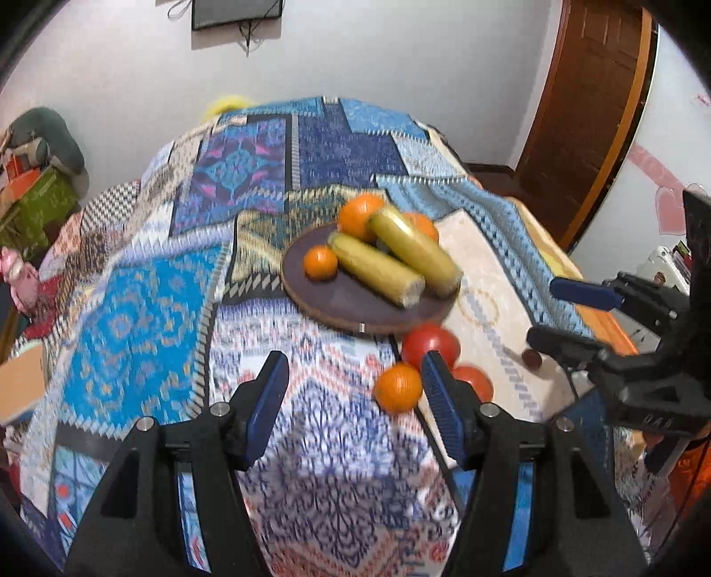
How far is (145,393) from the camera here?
0.566 ft

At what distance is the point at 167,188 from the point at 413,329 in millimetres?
514

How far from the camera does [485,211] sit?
35.6 cm

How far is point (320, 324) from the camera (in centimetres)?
24.5

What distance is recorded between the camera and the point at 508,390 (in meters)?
0.209

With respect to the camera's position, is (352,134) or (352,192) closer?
(352,192)

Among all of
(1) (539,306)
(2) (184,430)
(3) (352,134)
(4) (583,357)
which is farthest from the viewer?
(3) (352,134)

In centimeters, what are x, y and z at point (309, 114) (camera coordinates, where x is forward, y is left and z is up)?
(52.5, 10.8, 38.9)

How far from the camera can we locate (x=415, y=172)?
1.546ft

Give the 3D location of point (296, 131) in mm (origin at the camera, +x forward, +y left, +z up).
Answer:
(468, 120, 307)

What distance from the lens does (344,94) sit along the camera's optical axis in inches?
46.19

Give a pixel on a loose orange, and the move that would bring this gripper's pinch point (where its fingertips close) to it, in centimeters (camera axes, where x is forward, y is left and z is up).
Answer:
[397,387], offset (5.3, -2.9, -3.7)

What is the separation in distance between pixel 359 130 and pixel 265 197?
28.0cm

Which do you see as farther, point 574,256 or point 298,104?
point 574,256

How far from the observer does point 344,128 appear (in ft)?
1.694

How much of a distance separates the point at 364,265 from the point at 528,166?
2249mm

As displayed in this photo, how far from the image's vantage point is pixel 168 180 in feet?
1.415

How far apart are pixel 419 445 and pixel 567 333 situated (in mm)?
129
